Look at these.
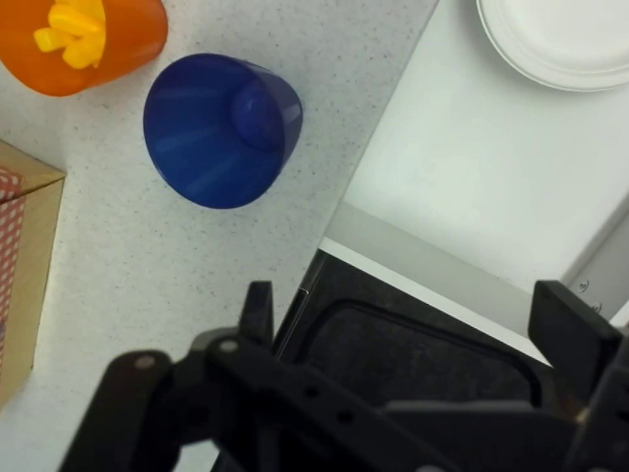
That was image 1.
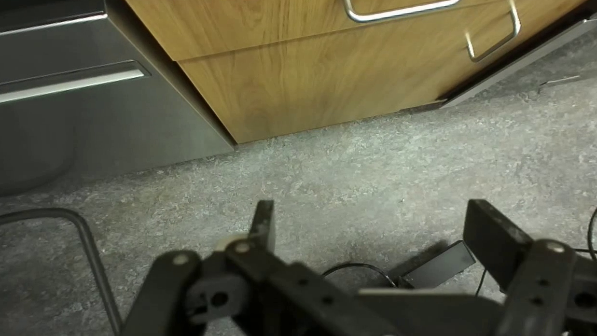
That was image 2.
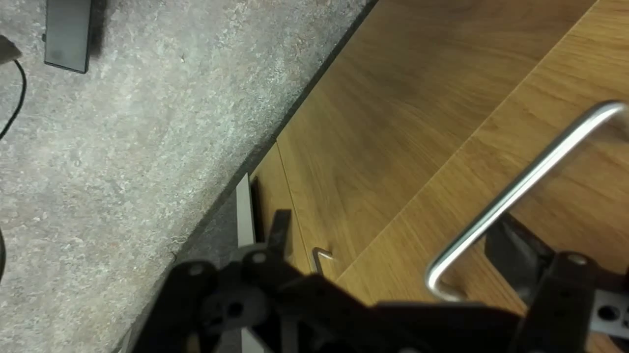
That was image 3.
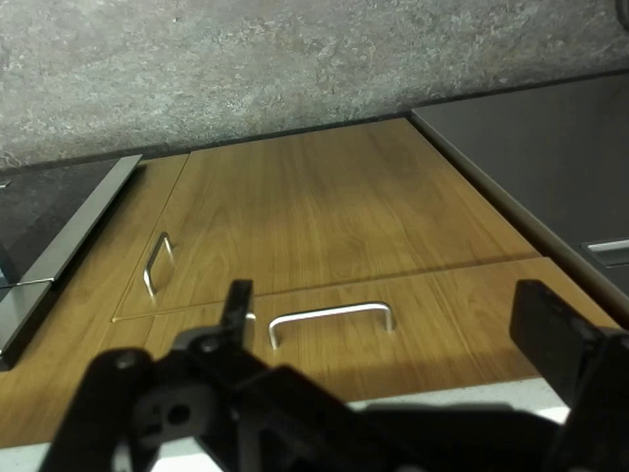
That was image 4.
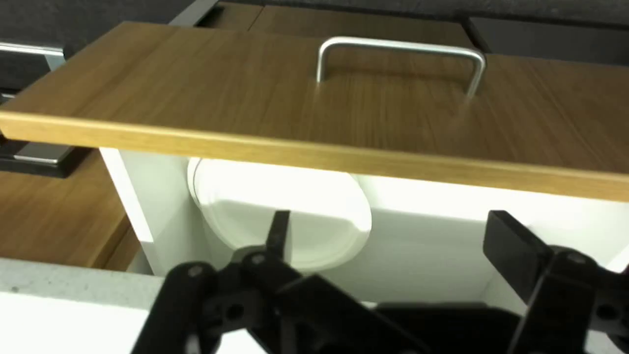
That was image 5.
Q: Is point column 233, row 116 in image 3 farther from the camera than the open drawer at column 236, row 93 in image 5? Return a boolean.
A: True
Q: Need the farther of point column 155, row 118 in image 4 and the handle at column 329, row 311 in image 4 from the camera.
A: Point column 155, row 118 in image 4
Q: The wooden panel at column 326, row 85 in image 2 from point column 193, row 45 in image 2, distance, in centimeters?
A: Approx. 27.9 centimeters
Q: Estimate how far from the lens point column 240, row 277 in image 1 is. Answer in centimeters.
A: Approx. 35.9 centimeters
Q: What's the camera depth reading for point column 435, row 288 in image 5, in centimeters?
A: Approx. 45.1 centimeters
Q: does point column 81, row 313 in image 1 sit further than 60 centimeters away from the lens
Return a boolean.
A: False
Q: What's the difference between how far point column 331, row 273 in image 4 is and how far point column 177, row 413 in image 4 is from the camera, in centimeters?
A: Approx. 39.4 centimeters
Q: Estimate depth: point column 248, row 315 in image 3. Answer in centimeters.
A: Approx. 11.7 centimeters
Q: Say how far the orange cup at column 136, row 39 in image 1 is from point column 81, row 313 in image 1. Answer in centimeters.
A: Approx. 25.8 centimeters
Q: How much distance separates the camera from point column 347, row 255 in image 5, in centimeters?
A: Approx. 37.5 centimeters
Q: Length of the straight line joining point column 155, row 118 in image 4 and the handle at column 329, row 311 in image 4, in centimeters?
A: Approx. 83.1 centimeters
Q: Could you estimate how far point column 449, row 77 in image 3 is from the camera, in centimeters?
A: Approx. 40.9 centimeters
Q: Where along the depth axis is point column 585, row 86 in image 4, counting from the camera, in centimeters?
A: Approx. 91.5 centimeters
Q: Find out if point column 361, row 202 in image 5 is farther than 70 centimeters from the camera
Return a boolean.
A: False
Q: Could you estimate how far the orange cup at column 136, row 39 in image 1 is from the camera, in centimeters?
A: Approx. 26.9 centimeters
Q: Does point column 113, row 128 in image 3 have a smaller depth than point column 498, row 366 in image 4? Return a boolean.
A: False
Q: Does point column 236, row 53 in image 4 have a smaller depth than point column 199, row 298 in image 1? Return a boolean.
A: False
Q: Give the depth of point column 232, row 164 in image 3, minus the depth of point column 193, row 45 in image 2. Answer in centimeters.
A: 63.8 centimeters
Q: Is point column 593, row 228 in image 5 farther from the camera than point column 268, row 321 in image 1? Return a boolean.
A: True
